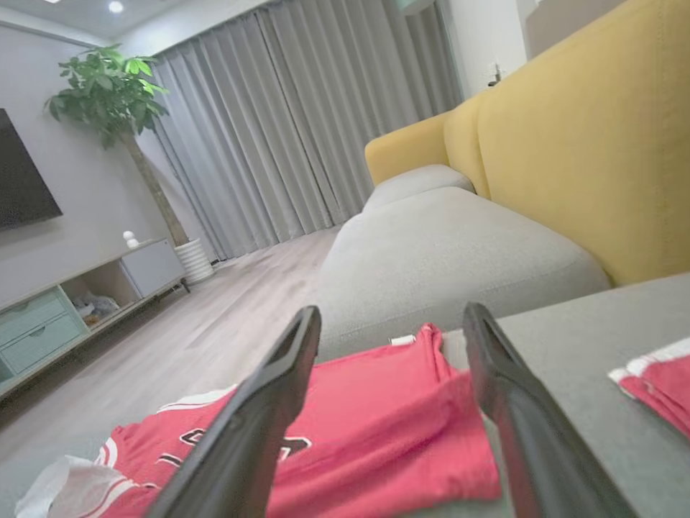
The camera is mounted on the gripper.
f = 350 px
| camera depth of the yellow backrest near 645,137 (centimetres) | 41 |
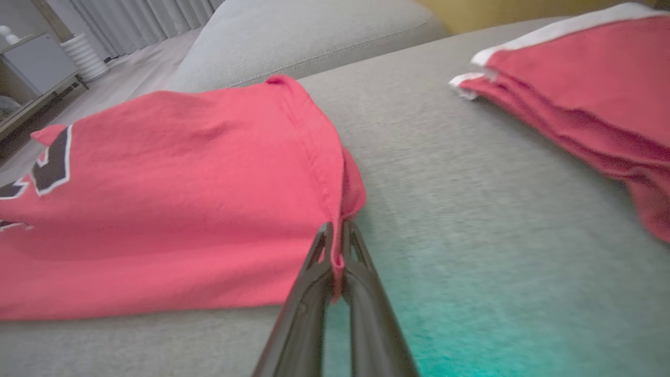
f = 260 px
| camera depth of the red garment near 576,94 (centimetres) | 11 |
